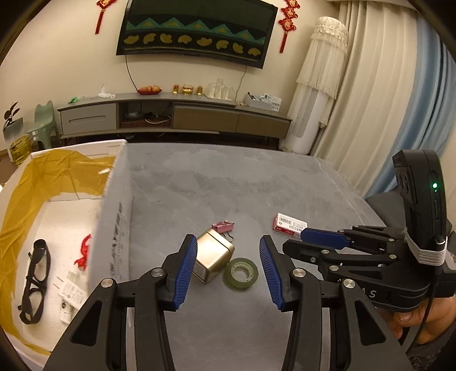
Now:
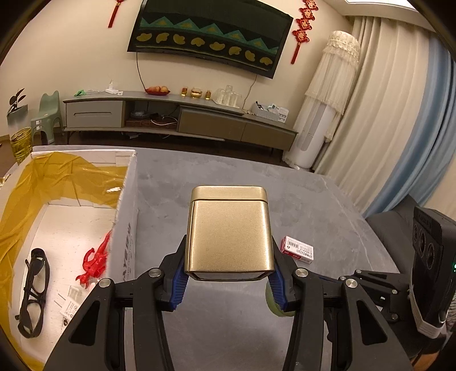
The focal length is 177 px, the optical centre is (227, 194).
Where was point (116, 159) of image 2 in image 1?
[108, 149]
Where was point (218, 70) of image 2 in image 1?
[207, 64]
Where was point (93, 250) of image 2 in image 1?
[90, 236]
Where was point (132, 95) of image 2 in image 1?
[124, 97]
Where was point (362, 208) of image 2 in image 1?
[362, 190]
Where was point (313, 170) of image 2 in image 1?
[311, 157]
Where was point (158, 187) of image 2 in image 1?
[151, 176]
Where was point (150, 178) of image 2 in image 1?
[144, 169]
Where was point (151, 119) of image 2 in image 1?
[145, 118]
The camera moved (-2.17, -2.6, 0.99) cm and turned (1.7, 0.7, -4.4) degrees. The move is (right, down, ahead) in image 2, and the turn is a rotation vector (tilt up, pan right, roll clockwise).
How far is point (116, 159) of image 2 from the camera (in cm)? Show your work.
Match in image 1: (108, 149)
Lens distortion: too large to triangulate
Estimated depth: about 21.0 cm
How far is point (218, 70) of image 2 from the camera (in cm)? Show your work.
Match in image 1: (207, 64)
Lens distortion: too large to triangulate
Estimated depth: about 129.0 cm
